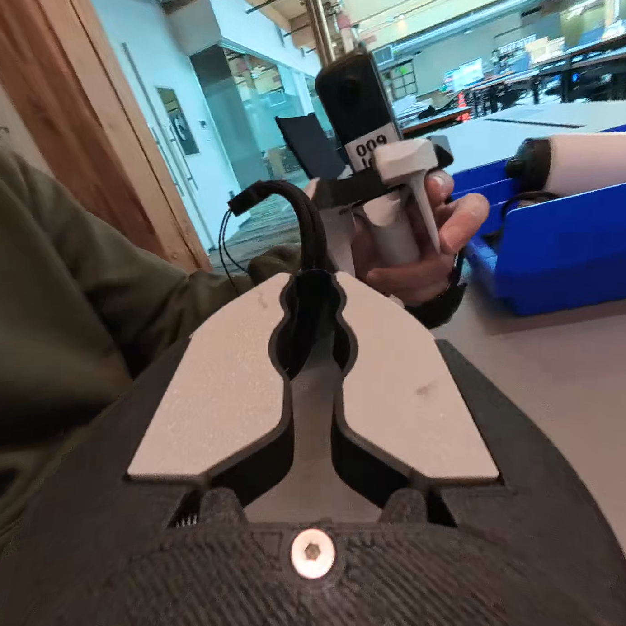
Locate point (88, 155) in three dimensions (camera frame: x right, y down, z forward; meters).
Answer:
(-0.470, -0.331, 0.748)

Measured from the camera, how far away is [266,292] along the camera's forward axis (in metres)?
0.113

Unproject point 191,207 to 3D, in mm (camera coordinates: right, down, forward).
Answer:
(-1459, -1282, 4312)

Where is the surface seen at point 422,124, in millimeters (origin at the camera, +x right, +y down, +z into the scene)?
(796, -1376, 2589)

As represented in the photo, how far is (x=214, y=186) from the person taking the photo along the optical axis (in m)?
4.930

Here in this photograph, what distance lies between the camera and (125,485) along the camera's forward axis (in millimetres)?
63

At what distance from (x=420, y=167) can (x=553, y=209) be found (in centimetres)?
16.1

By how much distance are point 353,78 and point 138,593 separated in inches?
11.35

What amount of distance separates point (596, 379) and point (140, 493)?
28.1cm

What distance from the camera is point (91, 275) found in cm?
36.7

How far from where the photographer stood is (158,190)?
85.5cm

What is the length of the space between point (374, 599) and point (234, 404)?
42mm

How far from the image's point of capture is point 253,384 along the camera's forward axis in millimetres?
82

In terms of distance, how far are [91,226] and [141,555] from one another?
0.408 m

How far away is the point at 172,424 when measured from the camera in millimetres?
73

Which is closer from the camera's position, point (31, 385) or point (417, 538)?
point (417, 538)

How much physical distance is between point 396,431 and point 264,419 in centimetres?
2.6

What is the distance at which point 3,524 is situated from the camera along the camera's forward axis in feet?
0.797

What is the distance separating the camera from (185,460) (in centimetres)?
6.7
